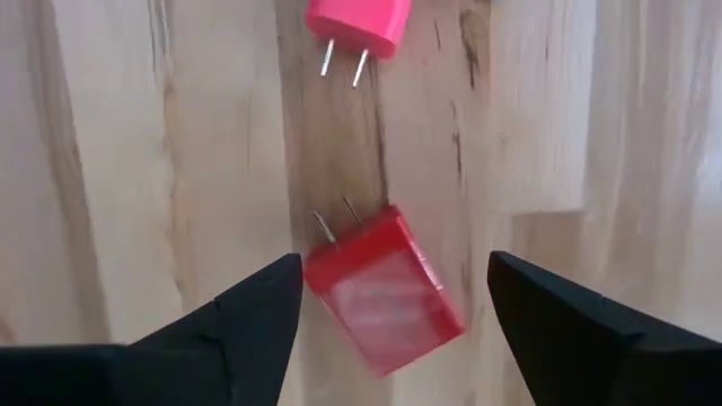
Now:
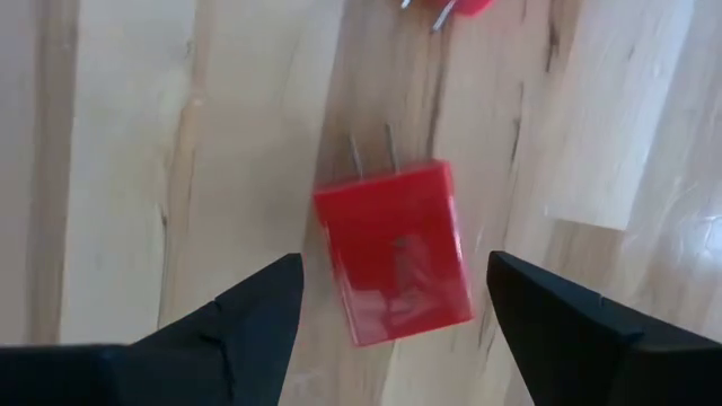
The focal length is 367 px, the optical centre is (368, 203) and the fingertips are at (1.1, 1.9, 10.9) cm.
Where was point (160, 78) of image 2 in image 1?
[149, 168]
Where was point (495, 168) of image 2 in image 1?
[446, 182]
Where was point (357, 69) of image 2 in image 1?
[304, 129]
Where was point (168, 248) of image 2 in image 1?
[186, 306]
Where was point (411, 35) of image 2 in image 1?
[344, 86]
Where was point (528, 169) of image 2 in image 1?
[476, 176]
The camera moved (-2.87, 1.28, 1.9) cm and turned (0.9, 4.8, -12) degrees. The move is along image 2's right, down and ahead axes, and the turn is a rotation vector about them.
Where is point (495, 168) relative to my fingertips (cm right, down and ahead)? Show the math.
In image 1: (446, 182)
Lens distortion: small
Corrected for the turn = (446, 182) rotated by (-0.9, -4.8, 12) degrees = (417, 201)
Parallax in x = 417 - 495 = -78 px
Pixels from centre = 417 - 368 = 49 px
Depth = (focal length · move right - pixels from centre · move ahead) / parallax = (367 · (-2.87) - 49 · 1.9) / (-78) = (-1053.29 - 93.1) / (-78) = -1146.39 / (-78) = 14.7 cm
Right of the camera = (x - centre x) · depth / focal length = (495 - 368) · 14.7 / 367 = 5.1 cm
Down from the camera = (y - centre y) · depth / focal length = (168 - 203) · 14.7 / 367 = -1.4 cm
Offset = (right, down, depth) - fingertips = (5.1, -1.4, 14.7) - (1.1, 1.9, 10.9) = (4.0, -3.3, 3.8) cm
If I closed now, would that point be between the fingertips? no
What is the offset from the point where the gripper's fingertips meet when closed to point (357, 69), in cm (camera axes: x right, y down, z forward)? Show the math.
In image 1: (304, 129)
Lens distortion: small
Corrected for the turn = (304, 129) rotated by (-0.9, -4.8, 12) degrees = (289, 119)
Parallax in x = 289 - 357 = -68 px
Pixels from centre = 289 - 368 = -79 px
Depth = (focal length · move right - pixels from centre · move ahead) / parallax = (367 · (-2.87) - (-79) · 1.9) / (-68) = (-1053.29 - (-150.1)) / (-68) = -903.19 / (-68) = 13.3 cm
Right of the camera = (x - centre x) · depth / focal length = (357 - 368) · 13.3 / 367 = -0.4 cm
Down from the camera = (y - centre y) · depth / focal length = (69 - 203) · 13.3 / 367 = -4.9 cm
Offset = (right, down, depth) - fingertips = (-0.4, -4.9, 13.3) - (1.1, 1.9, 10.9) = (-1.5, -6.8, 2.4) cm
If I closed now, would that point be between the fingertips? no
